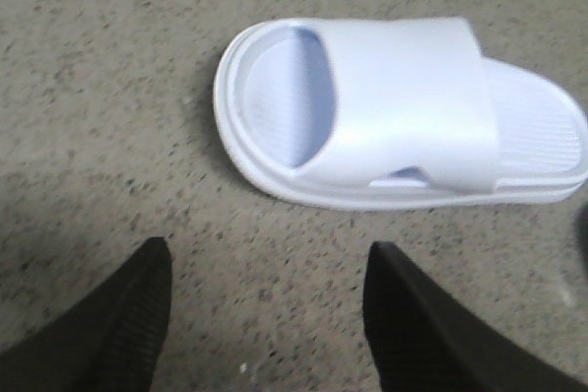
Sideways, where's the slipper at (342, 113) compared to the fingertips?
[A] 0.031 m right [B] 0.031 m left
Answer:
[A]
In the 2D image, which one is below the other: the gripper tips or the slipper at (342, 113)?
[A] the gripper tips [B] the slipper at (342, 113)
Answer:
[A]
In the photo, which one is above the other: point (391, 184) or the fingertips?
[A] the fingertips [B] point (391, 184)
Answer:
[B]
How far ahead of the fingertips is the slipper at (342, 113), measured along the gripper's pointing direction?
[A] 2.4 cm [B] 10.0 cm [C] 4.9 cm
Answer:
[B]
